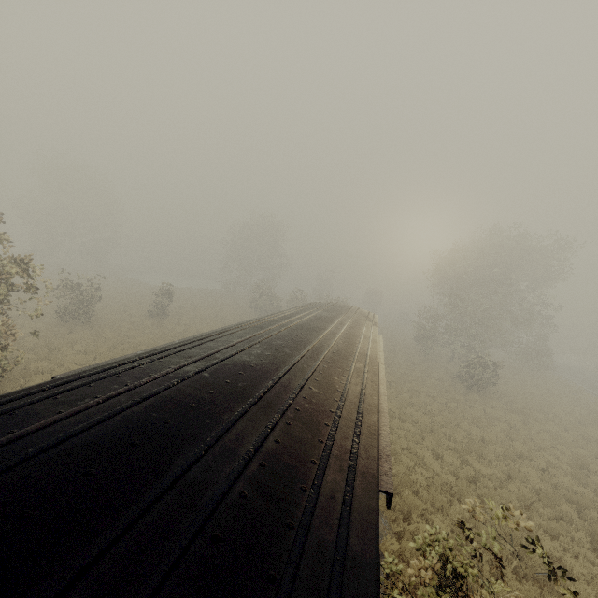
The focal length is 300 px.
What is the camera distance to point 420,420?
15.8 meters

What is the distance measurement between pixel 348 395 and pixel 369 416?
16.9 inches

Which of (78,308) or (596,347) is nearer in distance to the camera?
(78,308)

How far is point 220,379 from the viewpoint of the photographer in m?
3.40

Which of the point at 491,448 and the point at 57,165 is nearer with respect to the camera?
the point at 491,448

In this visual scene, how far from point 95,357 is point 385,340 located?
28.5 metres

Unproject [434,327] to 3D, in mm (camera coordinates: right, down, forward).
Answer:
(13018, 2748, 28828)

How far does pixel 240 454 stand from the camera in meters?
2.25

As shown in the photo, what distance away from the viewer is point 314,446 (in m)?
2.67

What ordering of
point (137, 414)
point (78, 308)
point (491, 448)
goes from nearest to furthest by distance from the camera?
point (137, 414)
point (491, 448)
point (78, 308)

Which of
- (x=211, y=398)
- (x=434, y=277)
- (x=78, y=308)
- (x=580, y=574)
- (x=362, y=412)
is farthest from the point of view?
(x=434, y=277)

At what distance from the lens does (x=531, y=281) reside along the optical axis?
106ft

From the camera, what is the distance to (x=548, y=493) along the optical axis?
11195 millimetres

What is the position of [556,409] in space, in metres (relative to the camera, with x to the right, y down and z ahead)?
(18.07, 7.77, 20.98)

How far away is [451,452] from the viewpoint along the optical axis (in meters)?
13.4

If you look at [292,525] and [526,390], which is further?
[526,390]

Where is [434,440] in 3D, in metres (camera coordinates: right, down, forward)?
(6.23, 6.54, 13.80)

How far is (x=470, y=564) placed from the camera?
4090mm

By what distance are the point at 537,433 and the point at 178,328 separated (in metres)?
25.1

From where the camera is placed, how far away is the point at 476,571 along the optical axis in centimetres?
406
